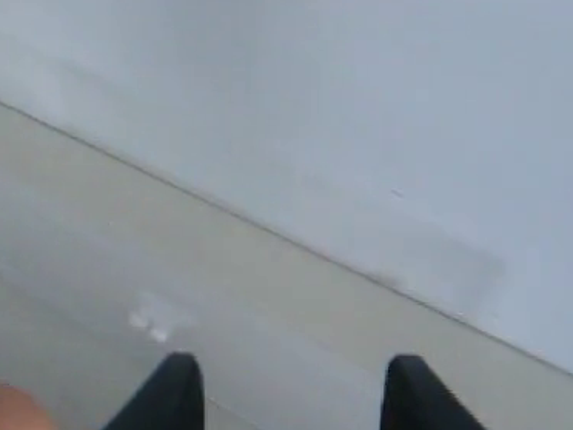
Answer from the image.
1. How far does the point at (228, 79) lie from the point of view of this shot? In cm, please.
37.0 centimetres.
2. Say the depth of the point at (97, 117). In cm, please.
44.2 centimetres.
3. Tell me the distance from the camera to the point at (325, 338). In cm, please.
38.3 centimetres.
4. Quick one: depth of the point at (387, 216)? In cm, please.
37.8 centimetres.
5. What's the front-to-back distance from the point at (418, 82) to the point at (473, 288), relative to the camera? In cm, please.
6.2 centimetres.
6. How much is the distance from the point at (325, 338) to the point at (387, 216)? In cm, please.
6.9 centimetres.
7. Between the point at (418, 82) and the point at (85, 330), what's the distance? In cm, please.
19.5 centimetres.
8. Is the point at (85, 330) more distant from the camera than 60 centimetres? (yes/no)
No.
